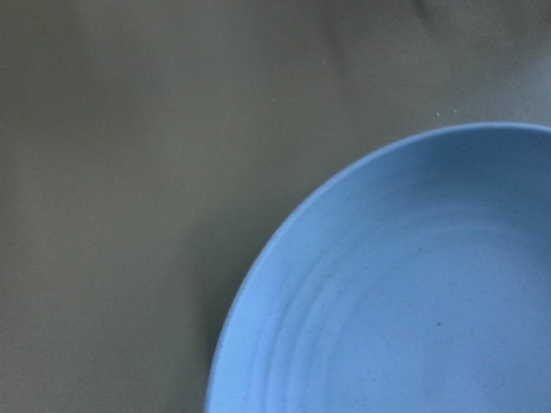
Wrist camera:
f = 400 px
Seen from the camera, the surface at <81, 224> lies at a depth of 7in.
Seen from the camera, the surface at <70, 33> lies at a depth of 7in.
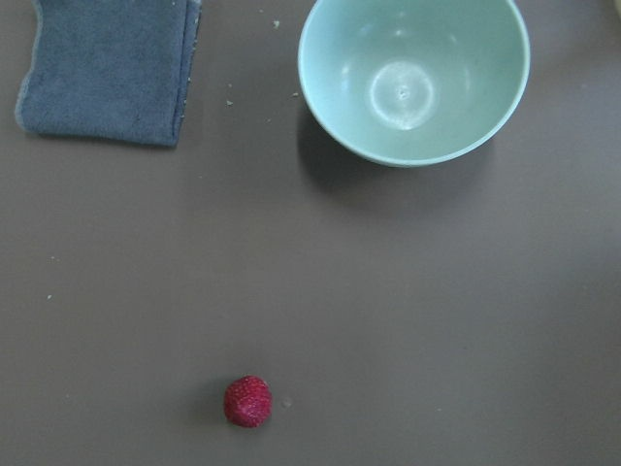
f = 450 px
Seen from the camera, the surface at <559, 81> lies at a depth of 12in.
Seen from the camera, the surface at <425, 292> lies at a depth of 12in.
